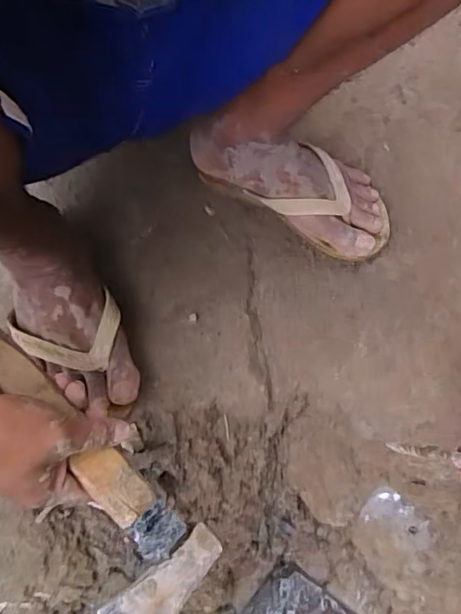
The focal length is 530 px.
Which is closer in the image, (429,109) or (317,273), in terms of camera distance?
(317,273)

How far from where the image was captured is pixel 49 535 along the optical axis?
1.610ft

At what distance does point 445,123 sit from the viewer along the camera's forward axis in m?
0.640

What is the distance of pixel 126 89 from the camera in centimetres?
42.3

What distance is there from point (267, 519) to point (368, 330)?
0.242 meters

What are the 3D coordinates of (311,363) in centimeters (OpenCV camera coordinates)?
(8.3, 5.8, 53.1)

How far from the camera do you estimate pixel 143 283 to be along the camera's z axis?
0.574 meters

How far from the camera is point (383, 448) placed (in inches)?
19.53

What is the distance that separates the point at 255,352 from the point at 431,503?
0.229 metres

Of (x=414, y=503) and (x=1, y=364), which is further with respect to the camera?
(x=414, y=503)

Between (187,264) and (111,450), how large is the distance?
0.236 meters

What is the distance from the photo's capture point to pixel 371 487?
0.542 metres

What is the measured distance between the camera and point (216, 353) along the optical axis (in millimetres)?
540

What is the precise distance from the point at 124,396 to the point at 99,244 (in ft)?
0.619

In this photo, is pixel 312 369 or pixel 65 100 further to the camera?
pixel 312 369

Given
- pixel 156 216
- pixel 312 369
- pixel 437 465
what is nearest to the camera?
pixel 437 465

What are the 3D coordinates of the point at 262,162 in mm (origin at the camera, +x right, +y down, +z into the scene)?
(33, -141, 530)

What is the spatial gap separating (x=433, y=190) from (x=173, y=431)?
1.283 feet

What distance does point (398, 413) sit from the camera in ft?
1.634

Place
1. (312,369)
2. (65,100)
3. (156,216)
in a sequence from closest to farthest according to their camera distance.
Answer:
(65,100)
(312,369)
(156,216)

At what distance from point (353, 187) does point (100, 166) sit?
28.7cm

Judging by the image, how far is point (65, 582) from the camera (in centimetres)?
49.4

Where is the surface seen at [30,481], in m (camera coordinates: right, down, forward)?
(-0.131, 0.117, 0.357)
